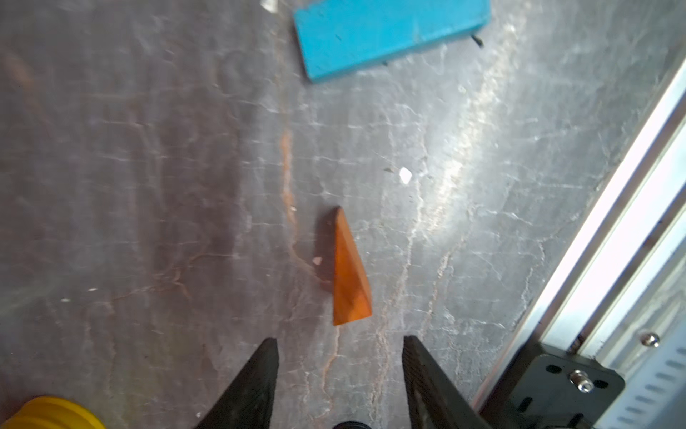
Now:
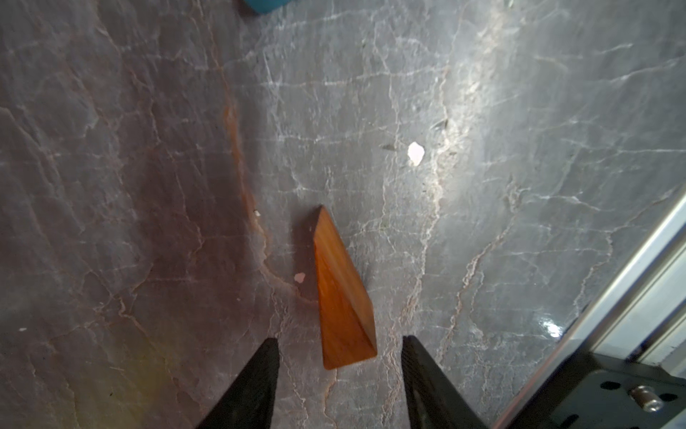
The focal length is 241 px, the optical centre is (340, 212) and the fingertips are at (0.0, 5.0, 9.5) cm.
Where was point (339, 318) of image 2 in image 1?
[350, 285]
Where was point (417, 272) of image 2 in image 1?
[404, 263]
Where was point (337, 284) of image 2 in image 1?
[350, 261]
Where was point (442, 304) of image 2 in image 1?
[422, 291]
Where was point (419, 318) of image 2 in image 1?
[405, 302]
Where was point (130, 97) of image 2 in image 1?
[223, 124]
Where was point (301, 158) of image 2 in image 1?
[328, 172]
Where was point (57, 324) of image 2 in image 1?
[121, 287]
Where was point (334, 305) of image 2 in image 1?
[348, 275]
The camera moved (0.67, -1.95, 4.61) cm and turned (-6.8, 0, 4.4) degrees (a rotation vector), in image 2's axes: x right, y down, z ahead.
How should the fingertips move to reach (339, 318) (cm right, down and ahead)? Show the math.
In image 1: (350, 285)
Lens distortion: small
With the camera's turn undone = (350, 285) rotated by (6.8, 0, -4.4) degrees = (354, 254)
Shift in y = 254 - 318 = -64 px
Pixels from centre = 254 - 212 = 42 px
Depth = (focal length × move down - pixels from centre × move ahead) / shift = (241 × (-1.95) - 42 × 4.61) / (-64) = (-469.95 - 193.62) / (-64) = -663.57 / (-64) = 10.4 cm
Right of the camera ≈ -0.1 cm
Down from the camera ≈ 4.3 cm
Offset = (right, down, depth) - fingertips = (-0.1, 4.3, 10.4) - (0.0, 5.0, 9.5) = (-0.1, -0.7, 0.9) cm
Between the fingers? maybe
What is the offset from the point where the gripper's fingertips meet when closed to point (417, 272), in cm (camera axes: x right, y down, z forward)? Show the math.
In image 1: (404, 263)
Lens distortion: small
With the camera's turn undone = (404, 263) rotated by (6.8, 0, -4.4) degrees = (406, 229)
Shift in y = 229 - 272 = -43 px
Pixels from centre = 229 - 212 = 17 px
Depth = (focal length × move down - pixels from centre × move ahead) / shift = (241 × (-1.95) - 17 × 4.61) / (-43) = (-469.95 - 78.37) / (-43) = -548.32 / (-43) = 12.8 cm
Right of the camera ≈ 4.1 cm
Down from the camera ≈ 3.0 cm
Offset = (right, down, depth) - fingertips = (4.1, 3.0, 12.8) - (0.0, 5.0, 9.5) = (4.1, -2.0, 3.3) cm
Between the fingers? no
